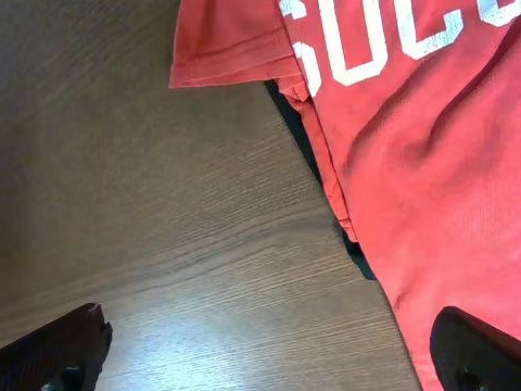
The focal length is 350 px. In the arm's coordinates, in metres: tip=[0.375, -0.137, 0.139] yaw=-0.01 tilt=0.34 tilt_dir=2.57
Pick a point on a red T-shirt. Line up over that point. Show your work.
Red T-shirt: at (452, 93)
Going straight down, the gripper lands at: (330, 204)
Offset right in the image ≈ 0.057 m
Offset up in the image ≈ 0.063 m
Image right, in the arm's axes = (cos(yaw), sin(yaw)) = (cos(-0.01), sin(-0.01)) = (1.000, -0.010)
Image up, in the arm's axes = (-sin(yaw), cos(yaw)) = (0.010, 1.000)
Move = offset right × image right + offset up × image up = 0.057 × (1.000, -0.010) + 0.063 × (0.010, 1.000) = (0.058, 0.062) m
Goal = tip + move = (0.375, -0.137) + (0.058, 0.062) = (0.433, -0.075) m
Length of the move = √(0.058² + 0.062²) = 0.085 m
Lined up before moving (within 0.02 m)? 0.085 ≥ 0.02, so no
